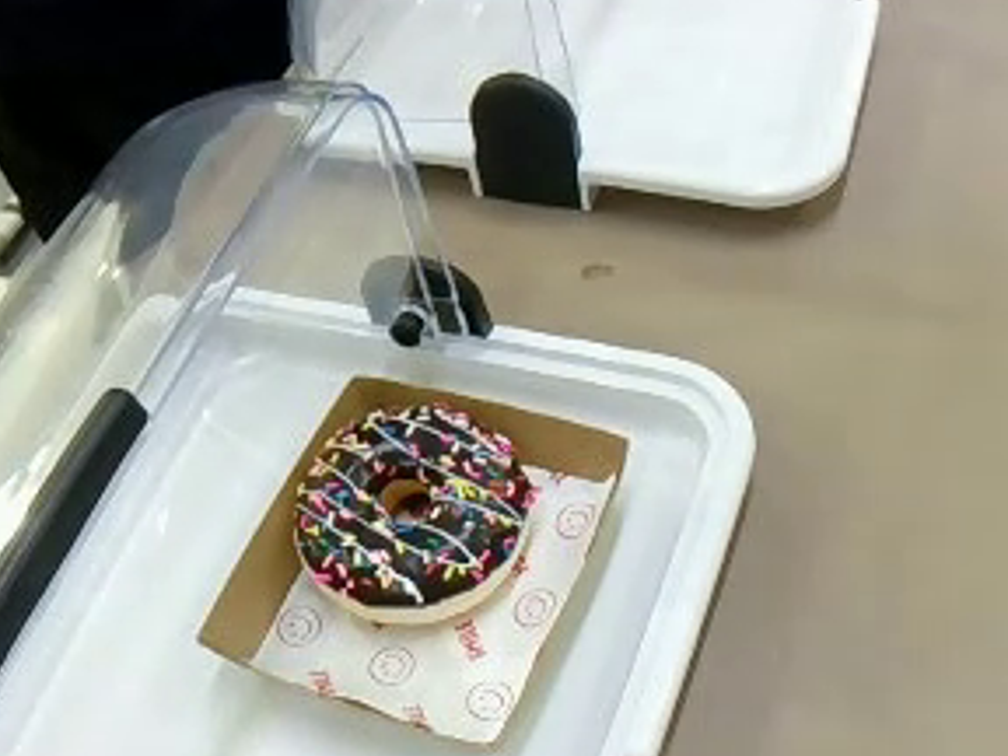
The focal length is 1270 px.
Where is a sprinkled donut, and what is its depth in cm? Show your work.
Location: (418, 498)
Edges: (354, 612), (471, 417)
Size in pixels = sqrt((471 - 354)^2 + (612 - 417)^2) = 227 px
Real size ≈ 9.2 cm
Depth = focal length * real size / size in pixels = 1270 * 9.2 / 227 = 51.5 cm
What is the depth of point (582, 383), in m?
0.532
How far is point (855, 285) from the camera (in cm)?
56.2
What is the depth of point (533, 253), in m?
0.614
